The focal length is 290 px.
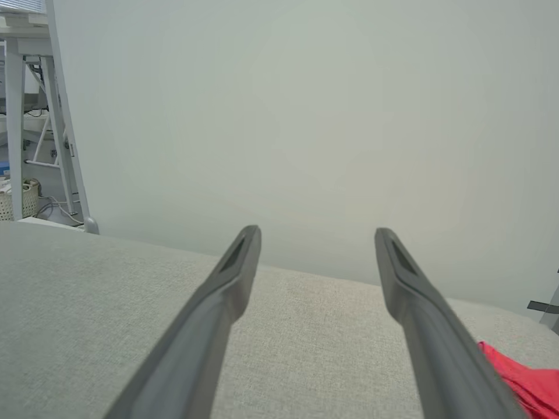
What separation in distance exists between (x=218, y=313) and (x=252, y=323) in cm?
29.2

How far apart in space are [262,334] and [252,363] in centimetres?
4.1

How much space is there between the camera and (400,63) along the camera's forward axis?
1.562 ft

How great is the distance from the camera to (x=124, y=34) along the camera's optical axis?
0.648m

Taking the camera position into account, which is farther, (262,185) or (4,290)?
(262,185)

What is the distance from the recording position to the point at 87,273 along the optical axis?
0.424m

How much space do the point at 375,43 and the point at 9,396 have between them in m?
0.645

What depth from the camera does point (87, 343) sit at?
0.308 meters

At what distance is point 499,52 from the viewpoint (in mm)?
417

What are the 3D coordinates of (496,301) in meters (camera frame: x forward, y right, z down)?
(0.554, 0.458, 0.195)

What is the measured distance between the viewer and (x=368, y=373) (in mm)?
287

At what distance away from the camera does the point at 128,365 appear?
28.5cm

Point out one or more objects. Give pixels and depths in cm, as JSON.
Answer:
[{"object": "red garment", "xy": [546, 389], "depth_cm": 22.1}]

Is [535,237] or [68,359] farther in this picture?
[535,237]

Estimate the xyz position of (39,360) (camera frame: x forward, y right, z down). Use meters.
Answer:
(0.286, -0.232, 0.146)

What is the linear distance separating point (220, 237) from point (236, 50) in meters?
0.433

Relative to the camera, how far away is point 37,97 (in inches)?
95.62

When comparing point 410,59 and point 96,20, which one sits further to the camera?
point 96,20
